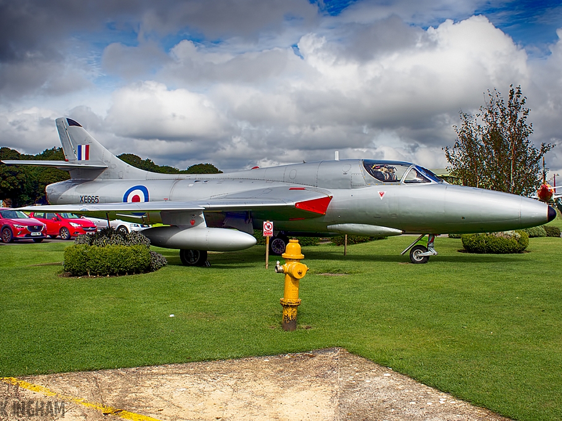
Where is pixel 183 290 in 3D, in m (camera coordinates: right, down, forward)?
(-1.91, 1.58, 9.58)

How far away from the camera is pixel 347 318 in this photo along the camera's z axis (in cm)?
713

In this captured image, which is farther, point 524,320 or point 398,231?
point 398,231

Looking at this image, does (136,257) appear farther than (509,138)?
No

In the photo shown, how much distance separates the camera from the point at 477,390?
4408 millimetres

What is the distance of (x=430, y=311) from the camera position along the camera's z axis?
296 inches

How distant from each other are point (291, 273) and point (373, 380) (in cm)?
187

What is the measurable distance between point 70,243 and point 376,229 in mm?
16248

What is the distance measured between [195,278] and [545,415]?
330 inches

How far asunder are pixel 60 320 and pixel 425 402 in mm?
5359

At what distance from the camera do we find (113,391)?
455 cm

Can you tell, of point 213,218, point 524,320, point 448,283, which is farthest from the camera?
point 213,218

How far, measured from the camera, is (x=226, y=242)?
1212 centimetres

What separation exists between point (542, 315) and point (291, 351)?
4.02m

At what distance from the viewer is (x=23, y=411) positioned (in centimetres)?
408

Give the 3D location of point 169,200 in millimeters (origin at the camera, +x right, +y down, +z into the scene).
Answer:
(-3579, -335, 15665)

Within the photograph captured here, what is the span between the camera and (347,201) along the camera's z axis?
13.4 meters

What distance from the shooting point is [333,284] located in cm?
1008

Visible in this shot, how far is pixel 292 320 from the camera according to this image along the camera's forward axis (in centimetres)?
647

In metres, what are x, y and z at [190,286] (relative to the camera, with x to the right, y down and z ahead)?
(-1.87, 1.57, 10.09)

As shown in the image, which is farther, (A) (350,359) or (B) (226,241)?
(B) (226,241)

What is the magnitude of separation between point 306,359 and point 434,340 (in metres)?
1.73

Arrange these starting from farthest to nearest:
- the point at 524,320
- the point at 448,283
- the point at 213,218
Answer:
the point at 213,218 → the point at 448,283 → the point at 524,320
